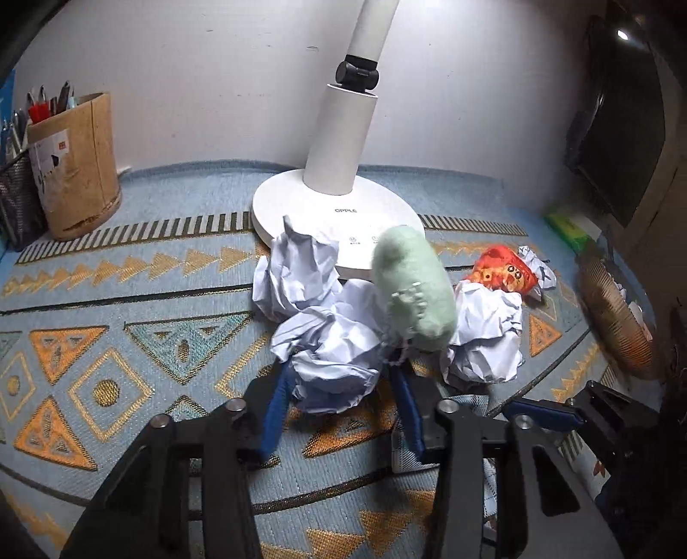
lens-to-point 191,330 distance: 13.4 cm
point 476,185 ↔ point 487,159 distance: 5.1 cm
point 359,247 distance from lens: 19.2 cm
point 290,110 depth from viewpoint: 22.8 cm
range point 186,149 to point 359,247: 21.4 cm
